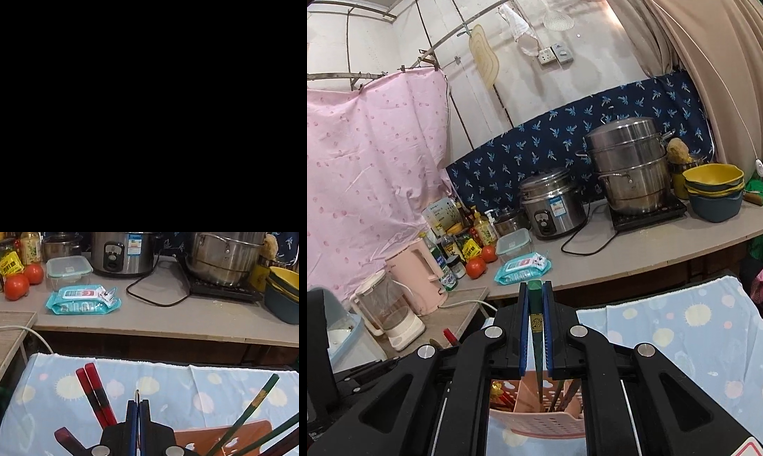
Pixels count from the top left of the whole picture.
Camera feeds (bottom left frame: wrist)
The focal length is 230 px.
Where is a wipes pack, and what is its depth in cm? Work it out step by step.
Position in the image: (82, 299)
Edge pixels: (47, 300), (120, 299)
Size in the image = sqrt((120 - 47)^2 + (300 - 299)^2) = 73 px
True size: about 20.0 cm
Distance = focal length * true size / size in the image = 230 * 20.0 / 73 = 63.0 cm
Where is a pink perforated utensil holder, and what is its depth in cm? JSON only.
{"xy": [245, 435], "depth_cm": 23.9}
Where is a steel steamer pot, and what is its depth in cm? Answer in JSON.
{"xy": [227, 237], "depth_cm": 61.8}
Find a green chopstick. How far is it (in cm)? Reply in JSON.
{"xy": [253, 406], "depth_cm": 20.6}
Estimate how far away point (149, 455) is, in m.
0.08
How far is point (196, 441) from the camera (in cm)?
23.1
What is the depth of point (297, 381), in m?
0.49
